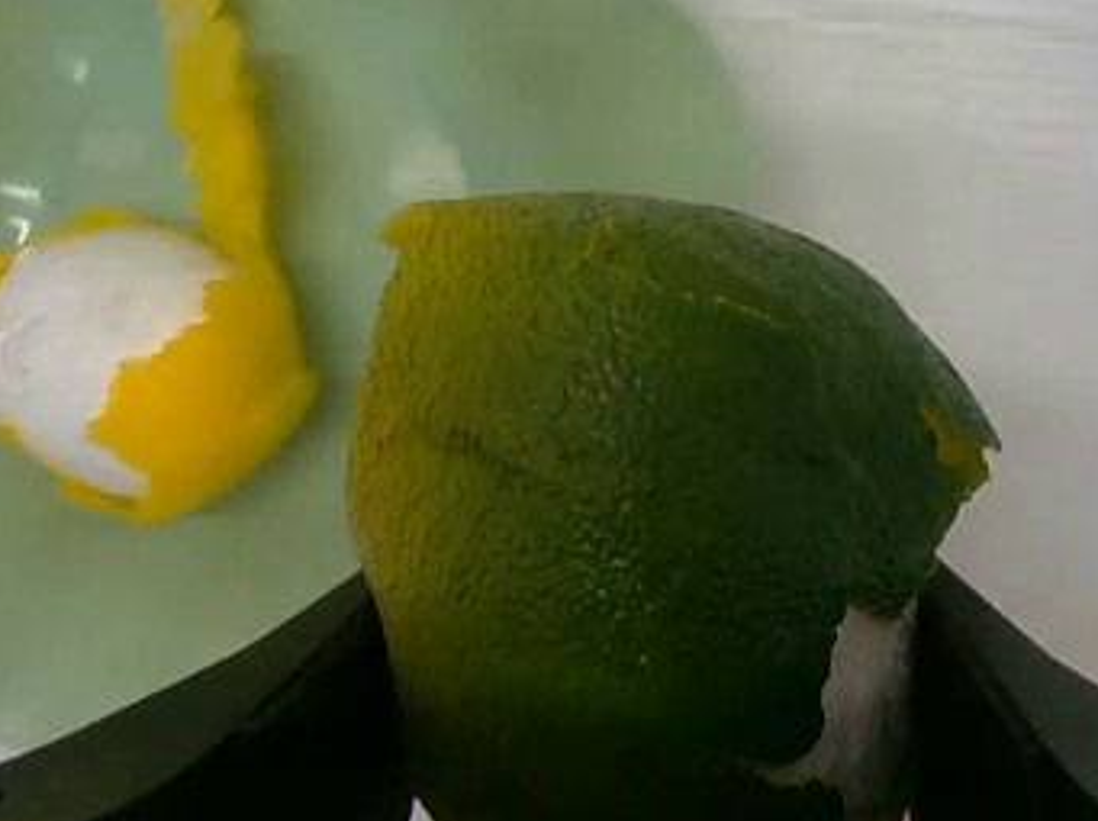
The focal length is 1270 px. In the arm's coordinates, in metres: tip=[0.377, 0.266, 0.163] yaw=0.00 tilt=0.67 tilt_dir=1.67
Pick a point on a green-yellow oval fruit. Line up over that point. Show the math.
Green-yellow oval fruit: at (664, 471)
Where the gripper would land: (665, 568)
Offset right in the picture ~ 0.006 m
Offset up in the picture ~ 0.023 m
Picture right, in the arm's axes = (cos(yaw), sin(yaw)) = (cos(0.00), sin(0.00)) = (1.000, 0.000)
Picture up, in the arm's axes = (-sin(yaw), cos(yaw)) = (0.000, 1.000)
Move = offset right * picture right + offset up * picture up = 0.006 * (1.000, 0.000) + 0.023 * (0.000, 1.000) = (0.006, 0.023) m
Target = tip + move = (0.377, 0.266) + (0.006, 0.023) = (0.383, 0.289) m
Length of the move = sqrt(0.006**2 + 0.023**2) = 0.024 m
Lined up before the move (within 0.02 m)? 0.024 >= 0.02, so no
